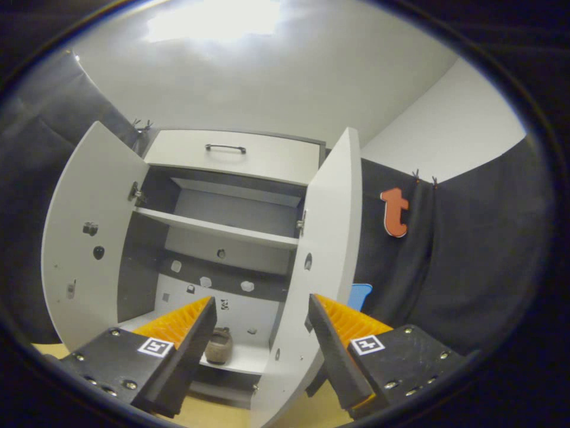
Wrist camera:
Compute the depth of the point at [138, 337] in camera coordinates. (in centimeters) Answer: 5.4 cm
Give me the depth of the point at [369, 88]. (in centimeters) Answer: 138.3 cm
Estimate the true distance between the point at [290, 159] and the point at [296, 195]. (in centimeters) Answer: 11.8 cm
Which is at less depth: the point at [296, 195] or the point at [125, 334]? Answer: The point at [125, 334]
Checking: how far is the point at [344, 134] from the point at [138, 337] in centimeters? Answer: 32.1 cm
what is distance of the point at [290, 159] to the camera
(in centimeters) Answer: 48.0 cm
